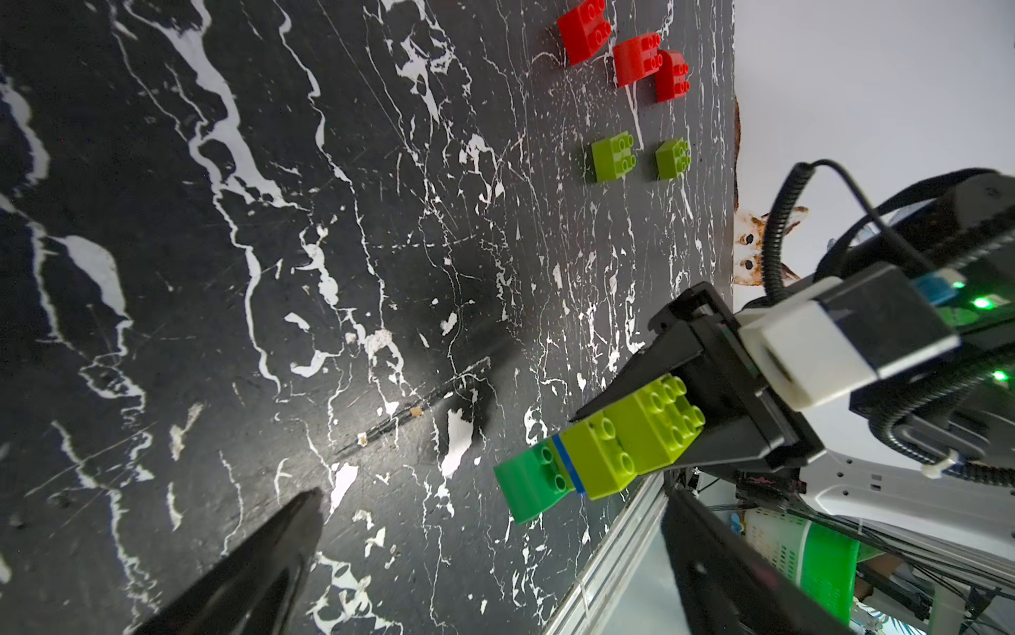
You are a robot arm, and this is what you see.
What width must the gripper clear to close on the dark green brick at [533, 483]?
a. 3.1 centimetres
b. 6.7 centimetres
a
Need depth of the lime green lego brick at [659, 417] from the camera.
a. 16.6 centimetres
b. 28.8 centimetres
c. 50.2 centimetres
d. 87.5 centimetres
a
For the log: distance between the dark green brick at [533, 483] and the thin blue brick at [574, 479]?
2.2 centimetres
